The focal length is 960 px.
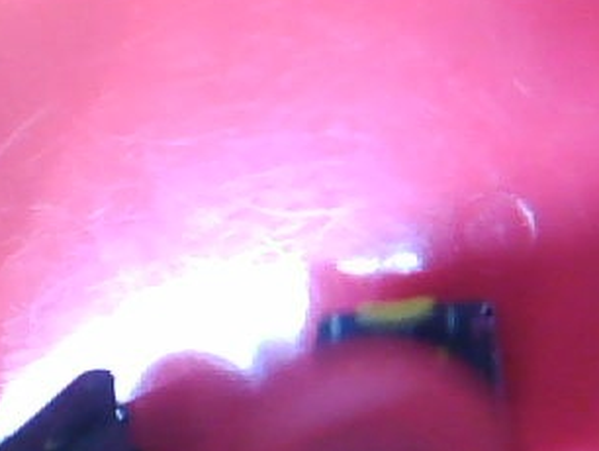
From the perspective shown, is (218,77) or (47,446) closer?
(47,446)

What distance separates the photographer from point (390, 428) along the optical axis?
10.9cm

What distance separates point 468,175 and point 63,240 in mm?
82

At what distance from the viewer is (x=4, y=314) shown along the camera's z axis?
7.98 inches

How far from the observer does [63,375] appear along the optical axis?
0.20 meters

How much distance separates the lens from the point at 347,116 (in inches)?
7.40

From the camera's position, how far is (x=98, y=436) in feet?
0.34

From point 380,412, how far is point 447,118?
8.7 cm

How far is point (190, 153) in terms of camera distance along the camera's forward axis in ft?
0.64

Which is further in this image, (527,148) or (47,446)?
(527,148)

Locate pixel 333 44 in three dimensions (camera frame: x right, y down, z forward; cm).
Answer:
(0.7, -3.6, 18.8)

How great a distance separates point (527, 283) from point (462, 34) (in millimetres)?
49

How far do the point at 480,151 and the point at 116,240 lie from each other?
0.07 meters

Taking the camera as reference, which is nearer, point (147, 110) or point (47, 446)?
point (47, 446)

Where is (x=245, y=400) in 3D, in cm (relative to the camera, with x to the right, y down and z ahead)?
(-1.0, 3.4, 19.4)

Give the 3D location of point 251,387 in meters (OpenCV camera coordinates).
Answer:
(-0.009, 0.032, 0.193)

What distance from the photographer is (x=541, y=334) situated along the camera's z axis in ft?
0.59

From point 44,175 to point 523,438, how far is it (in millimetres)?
108

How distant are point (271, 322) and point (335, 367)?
7.7 centimetres

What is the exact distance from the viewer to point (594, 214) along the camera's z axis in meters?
0.18

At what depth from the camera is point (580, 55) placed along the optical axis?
0.18 metres
